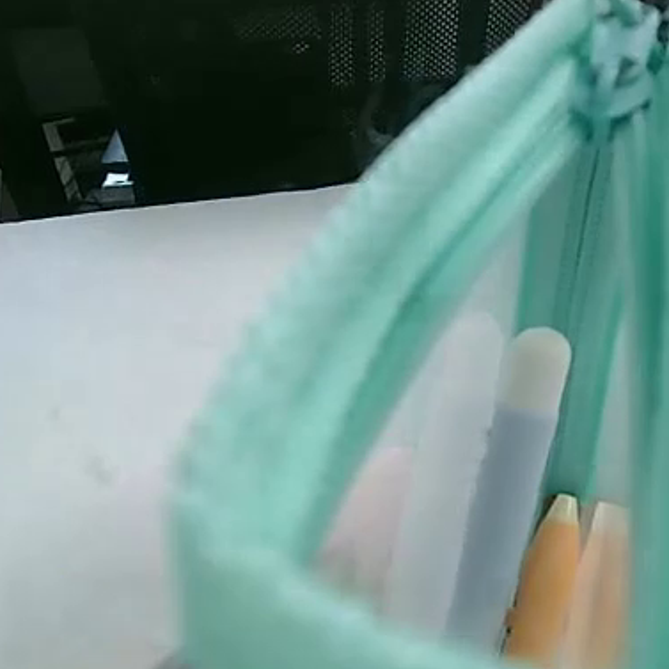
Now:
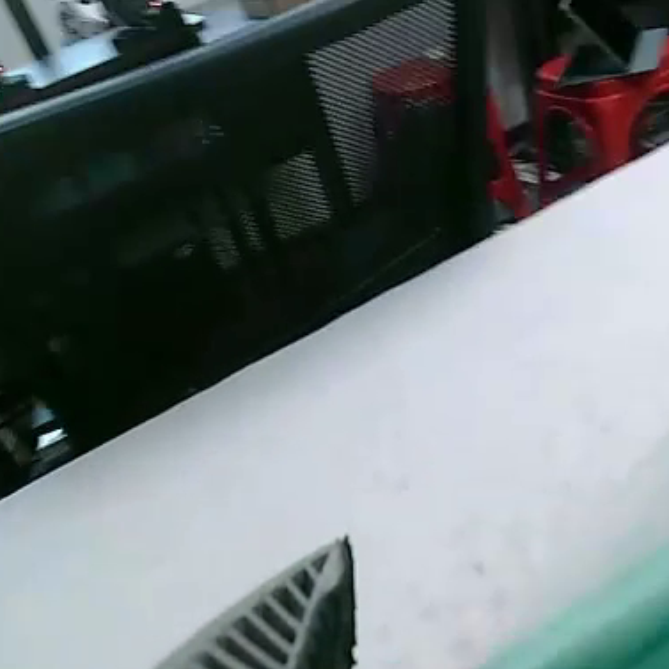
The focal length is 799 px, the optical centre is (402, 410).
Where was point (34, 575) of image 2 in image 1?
[62, 305]
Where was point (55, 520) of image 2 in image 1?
[100, 259]
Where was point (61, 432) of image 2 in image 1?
[127, 178]
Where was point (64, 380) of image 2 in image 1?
[147, 123]
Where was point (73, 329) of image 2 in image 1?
[176, 71]
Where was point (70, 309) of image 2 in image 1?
[181, 48]
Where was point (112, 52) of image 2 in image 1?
out of view
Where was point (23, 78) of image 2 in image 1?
out of view
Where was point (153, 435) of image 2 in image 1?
[225, 213]
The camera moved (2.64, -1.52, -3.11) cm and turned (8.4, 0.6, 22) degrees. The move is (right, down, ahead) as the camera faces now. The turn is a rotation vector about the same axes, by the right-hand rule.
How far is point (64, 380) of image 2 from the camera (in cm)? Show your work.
Match in image 1: (147, 123)
Lens distortion: small
Corrected for the turn = (147, 123) rotated by (-8.4, -0.6, -22) degrees = (81, 359)
Disparity in y = 359 - 380 = -21 px
Pixels from centre = 359 - 410 = -51 px
Depth = (focal length * move down - pixels from centre * move ahead) / disparity = (799 * (-1.52) - (-51) * (-3.11)) / (-21) = (-1214.48 - 158.61) / (-21) = -1373.09 / (-21) = 65.4 cm
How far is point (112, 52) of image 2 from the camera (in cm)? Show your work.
Match in image 1: out of view, so can't triangulate
Estimated depth: about 114.5 cm
